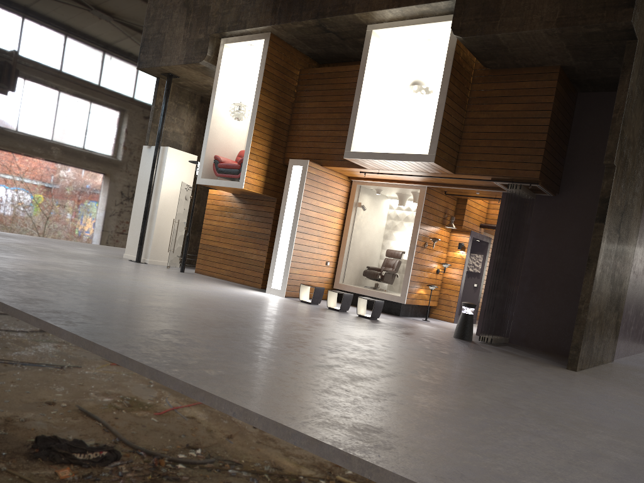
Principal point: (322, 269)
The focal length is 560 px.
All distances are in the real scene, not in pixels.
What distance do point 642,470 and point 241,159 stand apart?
10561 millimetres

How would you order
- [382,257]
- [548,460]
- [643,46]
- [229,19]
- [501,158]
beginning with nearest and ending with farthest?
[548,460] → [643,46] → [501,158] → [229,19] → [382,257]

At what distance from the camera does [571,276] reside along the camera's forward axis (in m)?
10.6

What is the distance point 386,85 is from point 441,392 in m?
8.20

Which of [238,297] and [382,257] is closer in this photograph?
[238,297]

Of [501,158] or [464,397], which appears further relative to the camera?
[501,158]

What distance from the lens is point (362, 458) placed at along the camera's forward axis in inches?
123

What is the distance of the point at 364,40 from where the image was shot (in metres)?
11.9

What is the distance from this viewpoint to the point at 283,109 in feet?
42.9

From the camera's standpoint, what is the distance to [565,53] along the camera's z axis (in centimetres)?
923

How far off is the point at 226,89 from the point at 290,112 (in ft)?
5.58

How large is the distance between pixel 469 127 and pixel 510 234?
2176mm

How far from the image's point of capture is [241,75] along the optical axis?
1382cm

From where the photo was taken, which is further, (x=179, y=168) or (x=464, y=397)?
(x=179, y=168)

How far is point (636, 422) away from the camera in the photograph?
550 cm

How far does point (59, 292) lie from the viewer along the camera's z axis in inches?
284

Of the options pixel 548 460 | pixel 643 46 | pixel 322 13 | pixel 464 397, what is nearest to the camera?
pixel 548 460

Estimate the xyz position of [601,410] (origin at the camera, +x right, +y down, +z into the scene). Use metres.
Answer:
(2.92, 1.47, 5.82)

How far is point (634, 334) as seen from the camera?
1353 cm

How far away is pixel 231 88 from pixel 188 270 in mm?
4961

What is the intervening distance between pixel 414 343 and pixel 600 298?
3360mm

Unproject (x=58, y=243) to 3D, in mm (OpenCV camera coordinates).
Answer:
(-7943, -774, 16811)

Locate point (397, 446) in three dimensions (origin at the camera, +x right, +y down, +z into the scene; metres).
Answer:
(0.47, 1.09, 3.44)
